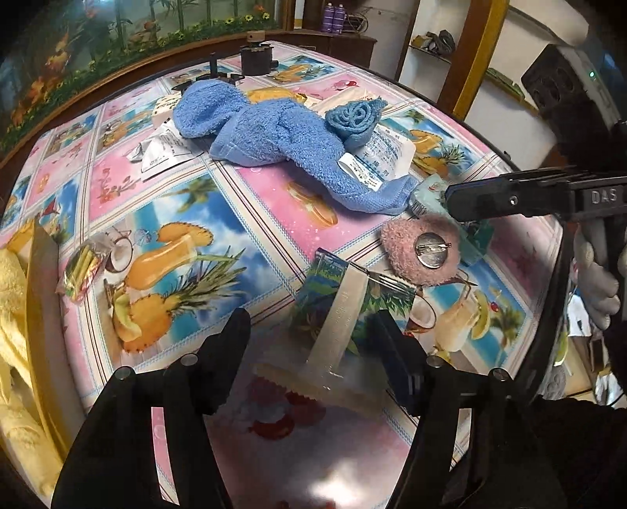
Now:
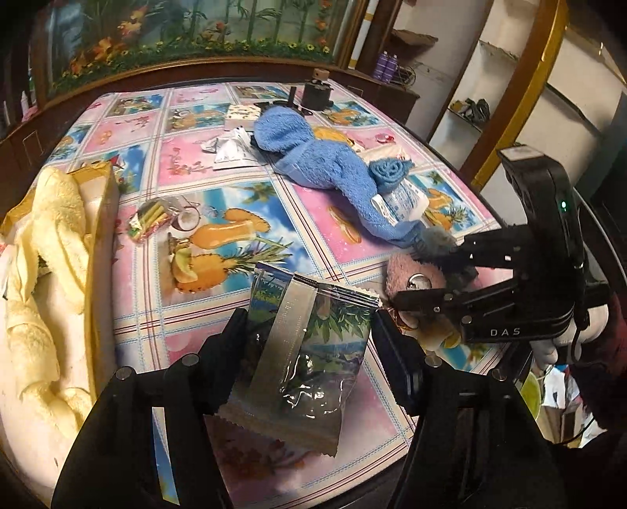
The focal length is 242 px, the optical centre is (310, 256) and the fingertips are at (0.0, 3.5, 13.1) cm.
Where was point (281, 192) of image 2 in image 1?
[223, 183]
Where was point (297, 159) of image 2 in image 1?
[231, 136]
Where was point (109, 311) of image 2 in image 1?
[73, 388]
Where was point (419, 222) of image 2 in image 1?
[410, 177]
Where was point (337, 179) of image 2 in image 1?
[285, 147]
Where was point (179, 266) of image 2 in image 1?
[120, 320]
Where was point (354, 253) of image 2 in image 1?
[330, 242]
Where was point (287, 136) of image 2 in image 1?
[216, 111]
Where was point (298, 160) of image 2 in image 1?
[232, 137]
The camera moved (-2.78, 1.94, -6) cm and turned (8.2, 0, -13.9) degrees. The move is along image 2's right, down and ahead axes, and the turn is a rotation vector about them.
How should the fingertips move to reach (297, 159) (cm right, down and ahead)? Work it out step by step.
Match in image 1: (231, 136)
Lens distortion: too large to triangulate
Estimated depth ≈ 24.5 cm
Right of the camera ≈ -1.4 cm
Down from the camera ≈ -10.4 cm
From the fingertips = (right, down, depth) - fingertips = (-1.4, -10.4, 24.5) - (0.0, 3.5, 13.1) = (-1.4, -13.9, 11.4) cm
Between the fingers? no
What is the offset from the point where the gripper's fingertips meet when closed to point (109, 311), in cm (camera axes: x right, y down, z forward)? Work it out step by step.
Match in image 1: (73, 388)
Lens distortion: too large to triangulate
Estimated depth ≈ 12.7 cm
Right of the camera ≈ -14.6 cm
Down from the camera ≈ 4.0 cm
From the fingertips = (right, down, depth) - fingertips = (-14.6, 4.0, 12.7) - (0.0, 3.5, 13.1) = (-14.6, 0.5, -0.4) cm
Between the fingers? no
